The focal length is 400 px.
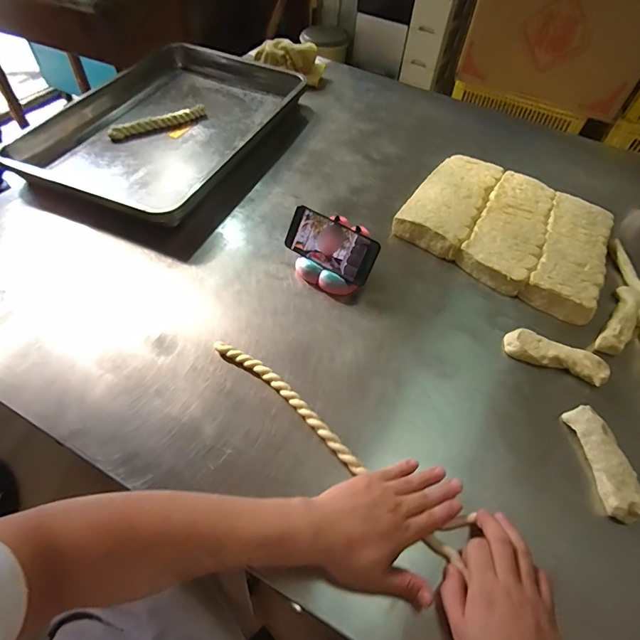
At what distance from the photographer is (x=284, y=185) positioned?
85.3 centimetres

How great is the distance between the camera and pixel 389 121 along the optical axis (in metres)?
1.030

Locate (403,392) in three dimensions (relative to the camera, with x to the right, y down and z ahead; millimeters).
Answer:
(120, 104, 580)

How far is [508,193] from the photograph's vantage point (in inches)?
30.94

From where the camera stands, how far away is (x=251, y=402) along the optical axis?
1.782ft

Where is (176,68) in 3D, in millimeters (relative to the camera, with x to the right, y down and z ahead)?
(-399, -697, 1118)

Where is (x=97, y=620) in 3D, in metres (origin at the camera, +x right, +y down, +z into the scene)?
(-0.254, 0.343, 0.461)

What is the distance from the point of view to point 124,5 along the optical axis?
1170 mm

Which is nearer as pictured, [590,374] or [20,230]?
[590,374]

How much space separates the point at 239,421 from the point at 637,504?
49.4 centimetres

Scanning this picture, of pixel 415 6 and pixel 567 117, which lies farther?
pixel 415 6

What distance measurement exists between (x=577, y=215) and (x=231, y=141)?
74.5 cm

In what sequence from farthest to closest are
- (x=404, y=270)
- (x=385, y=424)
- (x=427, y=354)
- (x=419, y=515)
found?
(x=404, y=270), (x=427, y=354), (x=385, y=424), (x=419, y=515)

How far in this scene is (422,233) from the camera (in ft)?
2.412

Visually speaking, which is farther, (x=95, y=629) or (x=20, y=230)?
(x=20, y=230)

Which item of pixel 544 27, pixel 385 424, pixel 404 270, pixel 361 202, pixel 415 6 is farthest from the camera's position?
pixel 415 6

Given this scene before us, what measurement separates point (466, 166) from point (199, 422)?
28.08 inches

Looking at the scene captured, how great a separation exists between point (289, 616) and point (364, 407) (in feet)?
2.007

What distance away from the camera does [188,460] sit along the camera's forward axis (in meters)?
0.489

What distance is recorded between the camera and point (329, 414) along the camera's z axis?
0.537 m

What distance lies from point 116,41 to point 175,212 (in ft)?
3.270

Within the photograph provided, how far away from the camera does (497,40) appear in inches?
71.46

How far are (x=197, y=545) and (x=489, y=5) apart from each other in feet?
7.285
